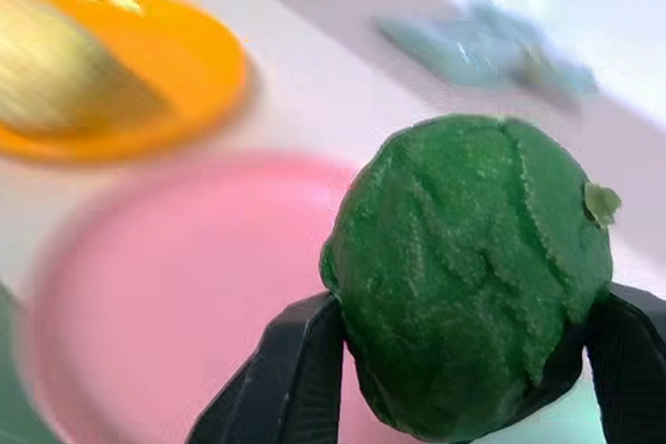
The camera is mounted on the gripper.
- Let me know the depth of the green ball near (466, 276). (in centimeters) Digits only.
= 7.7
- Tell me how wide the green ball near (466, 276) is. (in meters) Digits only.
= 0.043
